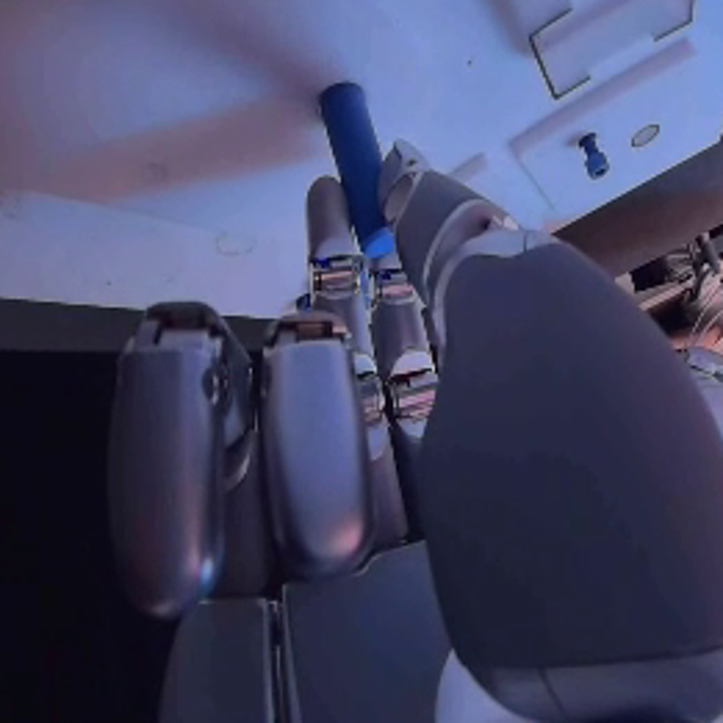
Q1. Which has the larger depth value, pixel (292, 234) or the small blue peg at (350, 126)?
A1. pixel (292, 234)

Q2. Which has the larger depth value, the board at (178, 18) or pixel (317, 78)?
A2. pixel (317, 78)

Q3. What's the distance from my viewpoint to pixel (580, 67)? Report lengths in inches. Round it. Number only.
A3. 4

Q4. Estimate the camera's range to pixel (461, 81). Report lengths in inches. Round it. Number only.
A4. 5

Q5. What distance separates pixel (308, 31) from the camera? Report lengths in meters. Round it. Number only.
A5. 0.11

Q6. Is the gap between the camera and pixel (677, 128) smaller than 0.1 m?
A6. no

